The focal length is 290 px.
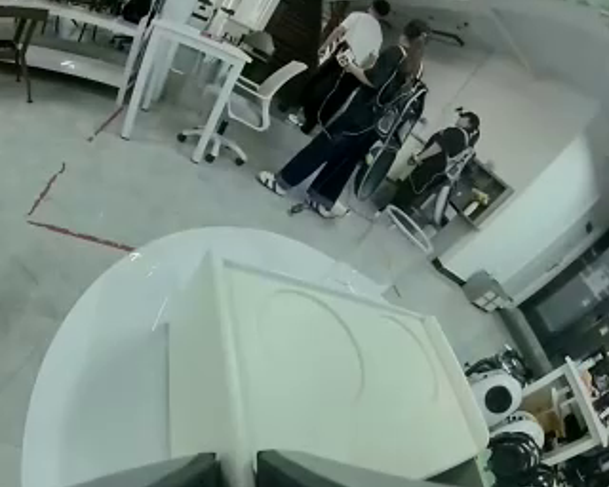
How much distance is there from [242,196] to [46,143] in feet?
4.05

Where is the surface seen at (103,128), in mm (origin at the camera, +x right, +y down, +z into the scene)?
(-1242, -827, 1593)

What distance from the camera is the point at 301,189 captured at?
2.66m

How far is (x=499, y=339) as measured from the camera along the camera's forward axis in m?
3.85

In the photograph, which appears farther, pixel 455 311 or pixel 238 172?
pixel 455 311

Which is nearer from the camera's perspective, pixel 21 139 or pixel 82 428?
pixel 82 428

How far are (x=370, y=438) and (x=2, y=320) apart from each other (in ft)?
3.34

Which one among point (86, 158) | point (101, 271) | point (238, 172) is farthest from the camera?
point (238, 172)

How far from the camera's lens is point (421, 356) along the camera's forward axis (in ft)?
0.77

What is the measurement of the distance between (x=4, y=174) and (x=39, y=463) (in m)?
1.53

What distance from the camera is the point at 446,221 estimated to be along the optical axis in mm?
3453

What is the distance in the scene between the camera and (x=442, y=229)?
347.6cm

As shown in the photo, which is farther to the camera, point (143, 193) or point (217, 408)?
point (143, 193)

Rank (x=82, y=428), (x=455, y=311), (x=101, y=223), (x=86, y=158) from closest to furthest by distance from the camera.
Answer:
(x=82, y=428) → (x=101, y=223) → (x=86, y=158) → (x=455, y=311)

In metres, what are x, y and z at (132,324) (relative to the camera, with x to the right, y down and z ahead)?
(-0.118, 0.053, 0.169)

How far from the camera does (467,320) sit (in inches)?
127.72

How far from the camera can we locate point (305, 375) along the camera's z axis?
0.14 metres

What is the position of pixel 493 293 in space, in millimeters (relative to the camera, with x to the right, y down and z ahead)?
(2682, 582, 3856)

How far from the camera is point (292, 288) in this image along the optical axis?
18.3cm

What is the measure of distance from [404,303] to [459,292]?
1.90m

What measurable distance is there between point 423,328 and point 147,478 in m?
0.27

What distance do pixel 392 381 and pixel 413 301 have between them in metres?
2.52

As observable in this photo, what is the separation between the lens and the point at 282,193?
2.37 metres
